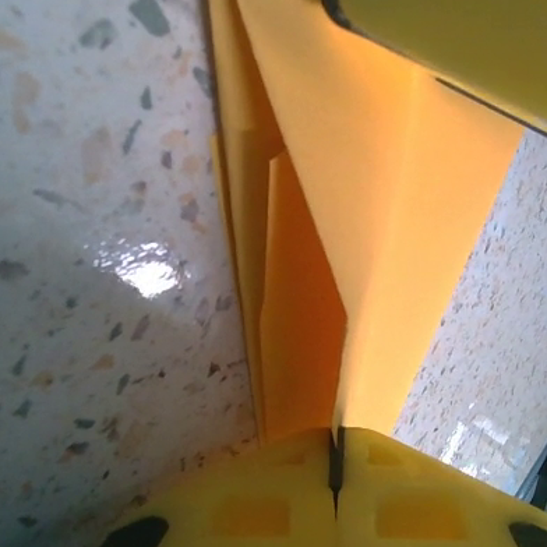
How far is the paper at 371,207 from the fingertips, broken down into sideways, up-down and forward-back? Roughly is fine. Answer: Right: 1 centimetre, up: 4 centimetres, forward: 2 centimetres
